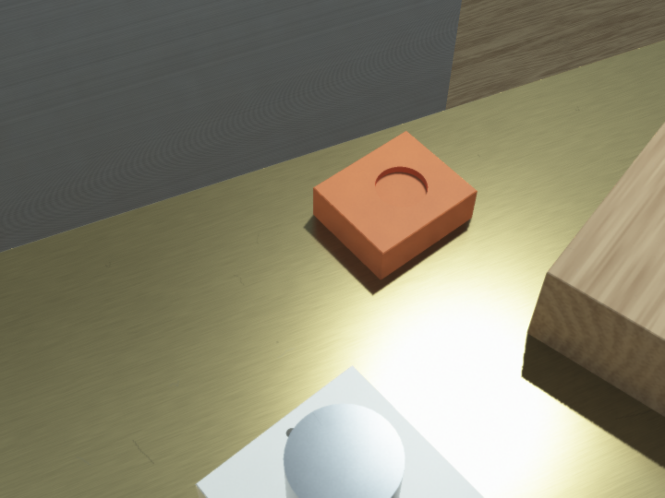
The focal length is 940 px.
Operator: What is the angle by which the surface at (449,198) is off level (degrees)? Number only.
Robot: 0
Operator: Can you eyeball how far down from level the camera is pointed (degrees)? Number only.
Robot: 53
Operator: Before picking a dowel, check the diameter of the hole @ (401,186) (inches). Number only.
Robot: 1.1
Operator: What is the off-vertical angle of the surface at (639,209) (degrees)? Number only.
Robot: 90
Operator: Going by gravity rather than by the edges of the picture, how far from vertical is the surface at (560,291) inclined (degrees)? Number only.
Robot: 0
